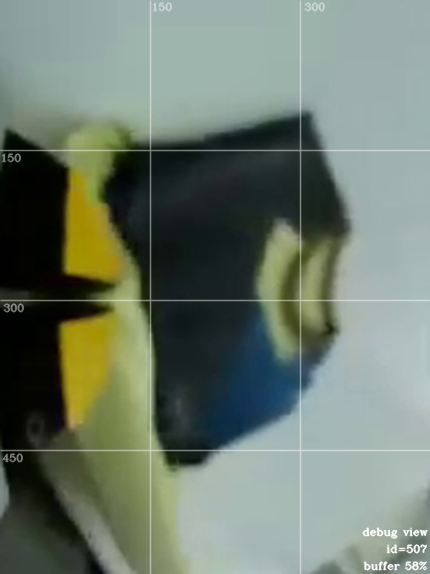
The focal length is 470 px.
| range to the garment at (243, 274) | 39.2 centimeters |
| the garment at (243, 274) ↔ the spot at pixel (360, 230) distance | 14.1 centimeters |
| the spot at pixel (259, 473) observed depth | 56.1 centimeters |
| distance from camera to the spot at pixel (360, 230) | 44.9 centimeters |
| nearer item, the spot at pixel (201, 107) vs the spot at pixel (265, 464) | the spot at pixel (201, 107) |
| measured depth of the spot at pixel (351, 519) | 82.9 centimeters |
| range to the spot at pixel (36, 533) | 38.1 centimeters |
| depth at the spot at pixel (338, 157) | 39.0 centimeters |
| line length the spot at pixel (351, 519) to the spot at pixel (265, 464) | 41.4 centimeters |
